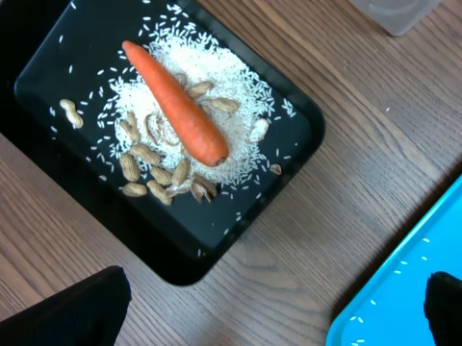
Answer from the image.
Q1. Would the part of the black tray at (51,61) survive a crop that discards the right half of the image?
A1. yes

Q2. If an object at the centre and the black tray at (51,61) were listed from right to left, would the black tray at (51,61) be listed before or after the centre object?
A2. after

